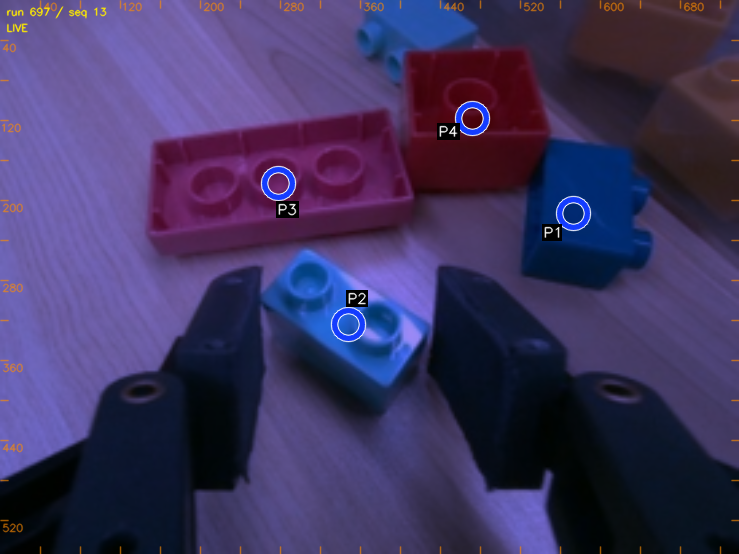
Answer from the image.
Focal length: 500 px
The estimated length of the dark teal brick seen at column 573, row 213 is 3.3 centimetres.
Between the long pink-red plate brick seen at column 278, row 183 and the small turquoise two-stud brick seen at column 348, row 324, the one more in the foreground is the small turquoise two-stud brick.
